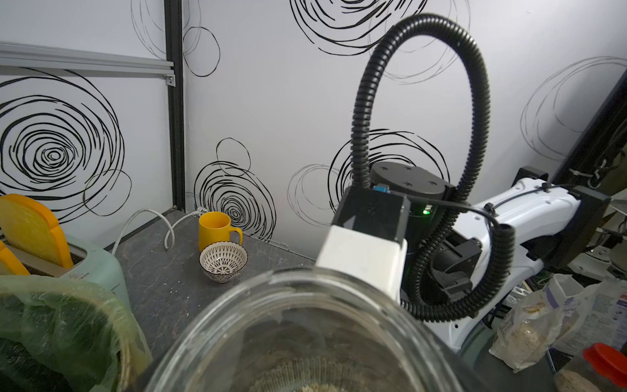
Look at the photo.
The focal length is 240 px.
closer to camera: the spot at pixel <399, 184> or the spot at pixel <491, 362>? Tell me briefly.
The spot at pixel <399, 184> is the nearer one.
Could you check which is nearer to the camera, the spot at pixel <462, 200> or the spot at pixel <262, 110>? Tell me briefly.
Closer: the spot at pixel <462, 200>
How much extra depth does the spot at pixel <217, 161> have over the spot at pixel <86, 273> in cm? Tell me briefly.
I'd say 41.9 centimetres.
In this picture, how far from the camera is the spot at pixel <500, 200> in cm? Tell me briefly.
31.8 centimetres from the camera.
